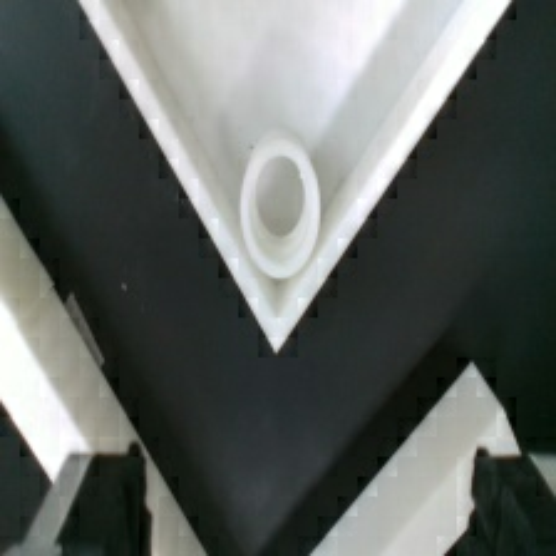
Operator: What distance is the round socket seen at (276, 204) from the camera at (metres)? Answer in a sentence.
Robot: As far as I can tell, the round socket seen at (276, 204) is 0.186 metres from the camera.
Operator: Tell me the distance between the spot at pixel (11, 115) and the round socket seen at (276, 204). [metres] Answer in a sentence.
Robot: The estimated distance from the round socket seen at (276, 204) to the spot at pixel (11, 115) is 0.121 metres.
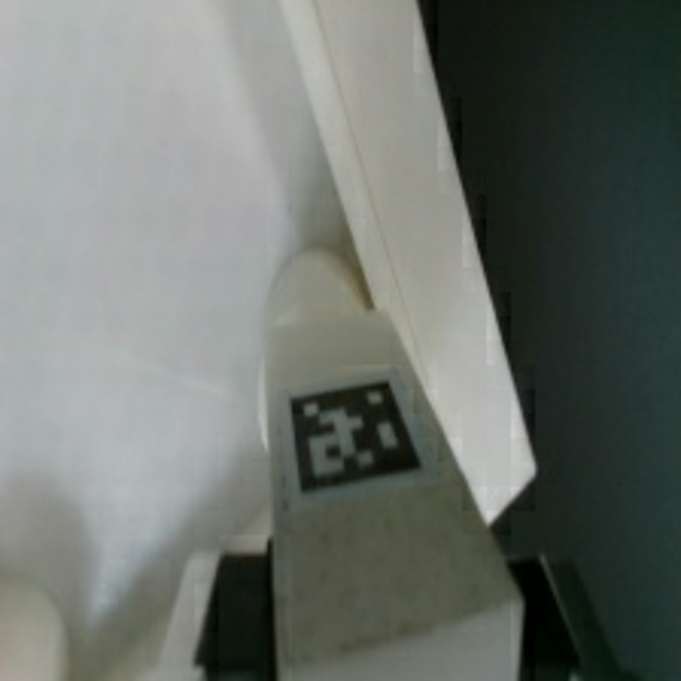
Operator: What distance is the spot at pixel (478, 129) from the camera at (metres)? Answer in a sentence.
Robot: As far as I can tell, the spot at pixel (478, 129) is 0.146 metres from the camera.
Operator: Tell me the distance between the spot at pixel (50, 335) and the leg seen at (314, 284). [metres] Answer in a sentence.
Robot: The estimated distance from the leg seen at (314, 284) to the spot at pixel (50, 335) is 0.079 metres.
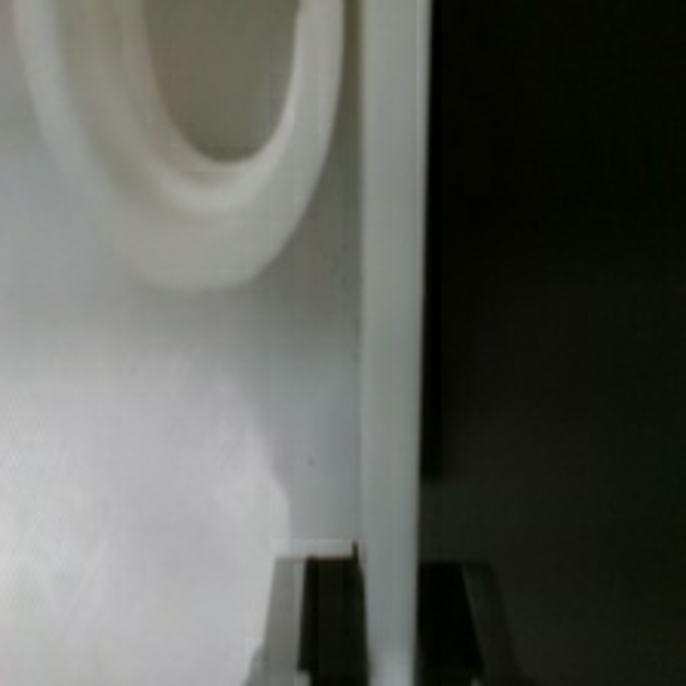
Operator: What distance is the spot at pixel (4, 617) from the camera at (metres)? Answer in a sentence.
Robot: As far as I can tell, the spot at pixel (4, 617) is 0.130 metres from the camera.
